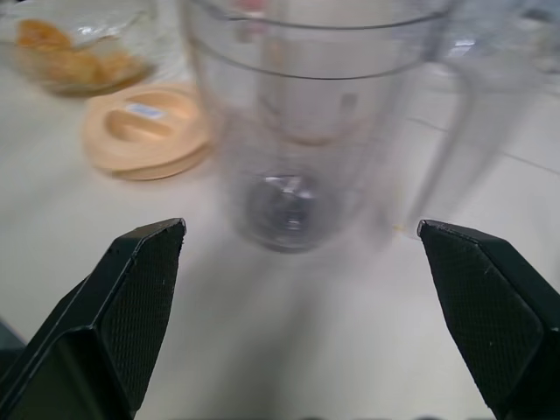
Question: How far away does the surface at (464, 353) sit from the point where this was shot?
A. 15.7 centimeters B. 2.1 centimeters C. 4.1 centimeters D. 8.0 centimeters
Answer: D

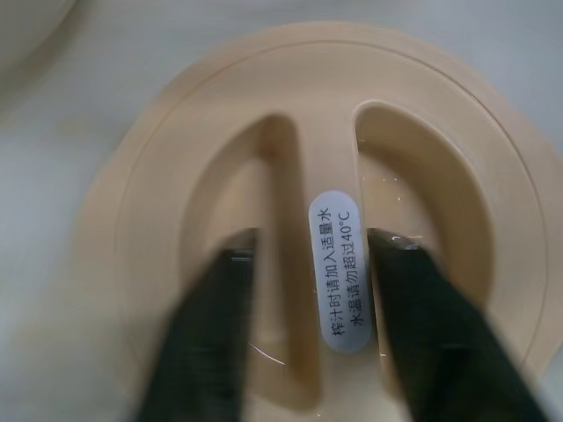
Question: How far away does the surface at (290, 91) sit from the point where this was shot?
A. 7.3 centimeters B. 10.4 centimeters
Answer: B

